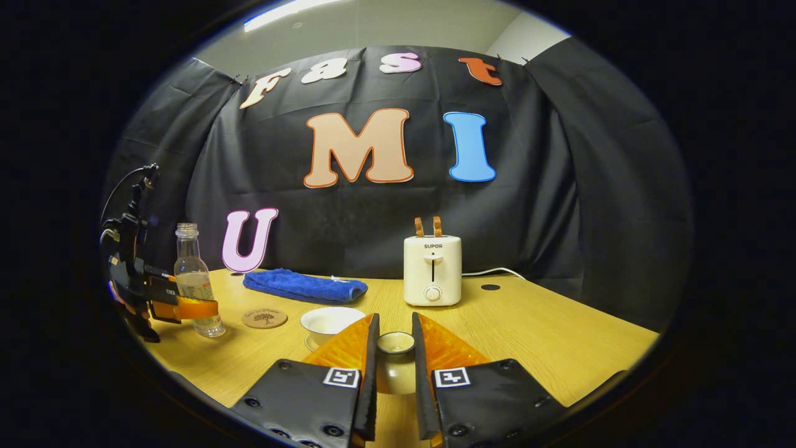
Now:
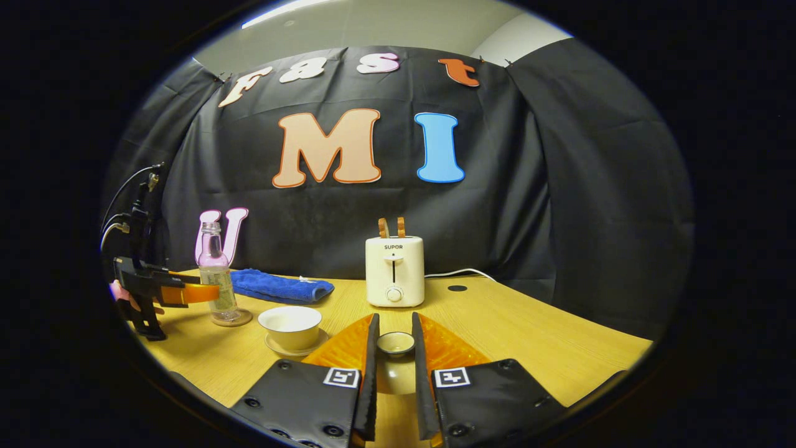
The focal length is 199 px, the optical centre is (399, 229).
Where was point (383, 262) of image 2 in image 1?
[423, 261]
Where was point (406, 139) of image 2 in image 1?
[436, 138]
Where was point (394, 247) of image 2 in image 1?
[434, 246]
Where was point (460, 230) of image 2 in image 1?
[492, 229]
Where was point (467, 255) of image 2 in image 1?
[499, 254]
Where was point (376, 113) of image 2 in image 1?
[405, 113]
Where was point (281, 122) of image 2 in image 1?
[309, 122]
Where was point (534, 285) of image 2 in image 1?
[563, 284]
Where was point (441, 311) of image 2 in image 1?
[478, 309]
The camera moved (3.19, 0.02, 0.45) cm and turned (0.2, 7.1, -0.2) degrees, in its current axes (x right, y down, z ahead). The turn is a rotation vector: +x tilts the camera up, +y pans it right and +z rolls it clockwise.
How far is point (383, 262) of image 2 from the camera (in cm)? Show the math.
Match in image 1: (423, 261)
Lens distortion: small
With the camera's turn undone = (423, 261) rotated by (-0.2, -7.1, 0.2) degrees = (398, 262)
Disparity in x = 398 − 383 = 15 px
Pixels from centre = 398 − 399 = -1 px
Depth = (focal length × move right − pixels from centre × move ahead) / disparity = (199 × 3.19 − (-1) × 0.45) / 15 = (634.81 − (-0.45)) / 15 = 635.26 / 15 = 42.4 cm
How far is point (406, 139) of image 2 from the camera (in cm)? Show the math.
Match in image 1: (436, 138)
Lens distortion: too large to triangulate
Depth by eye ≈ 68.5 cm
